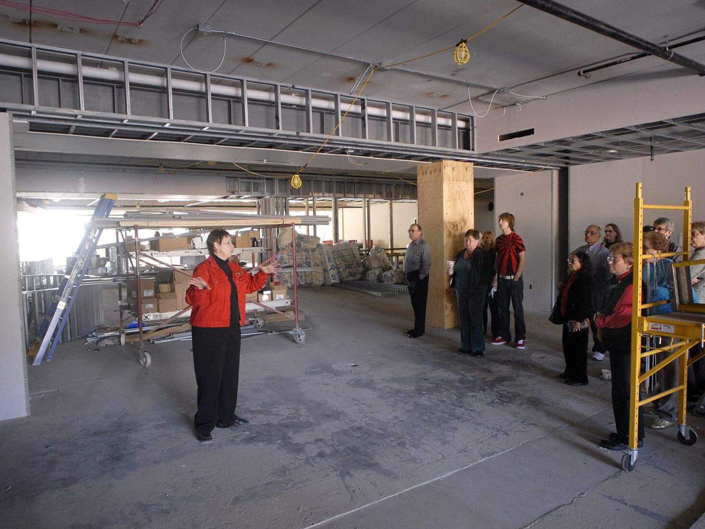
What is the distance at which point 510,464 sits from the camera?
3195 millimetres

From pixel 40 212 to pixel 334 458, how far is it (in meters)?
15.5

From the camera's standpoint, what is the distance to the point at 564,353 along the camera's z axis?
4.90 meters

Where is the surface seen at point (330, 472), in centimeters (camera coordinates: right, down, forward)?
(-15, 137, 312)

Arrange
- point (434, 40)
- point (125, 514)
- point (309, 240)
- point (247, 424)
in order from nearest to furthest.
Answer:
point (125, 514) → point (247, 424) → point (434, 40) → point (309, 240)

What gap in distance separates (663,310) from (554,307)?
144 cm

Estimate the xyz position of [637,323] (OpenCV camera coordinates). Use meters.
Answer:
(1.74, 0.36, 2.94)

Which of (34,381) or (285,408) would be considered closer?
(285,408)

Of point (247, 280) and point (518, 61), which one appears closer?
point (247, 280)

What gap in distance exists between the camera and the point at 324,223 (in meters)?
7.13

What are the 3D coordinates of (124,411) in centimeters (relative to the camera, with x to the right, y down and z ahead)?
(-207, 133, 423)

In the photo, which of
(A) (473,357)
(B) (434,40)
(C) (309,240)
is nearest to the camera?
(B) (434,40)

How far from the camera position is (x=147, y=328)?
23.7 feet

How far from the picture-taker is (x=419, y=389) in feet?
15.3

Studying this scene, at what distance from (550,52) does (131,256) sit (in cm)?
600

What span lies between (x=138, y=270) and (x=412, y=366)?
11.3 feet

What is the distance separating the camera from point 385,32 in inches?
173

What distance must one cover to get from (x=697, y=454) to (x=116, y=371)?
5.55 meters

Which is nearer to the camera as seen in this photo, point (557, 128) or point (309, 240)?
point (557, 128)

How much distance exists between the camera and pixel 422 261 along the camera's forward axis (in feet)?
21.5

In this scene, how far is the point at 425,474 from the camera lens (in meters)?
3.07

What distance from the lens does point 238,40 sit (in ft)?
14.5

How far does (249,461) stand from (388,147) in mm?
4517
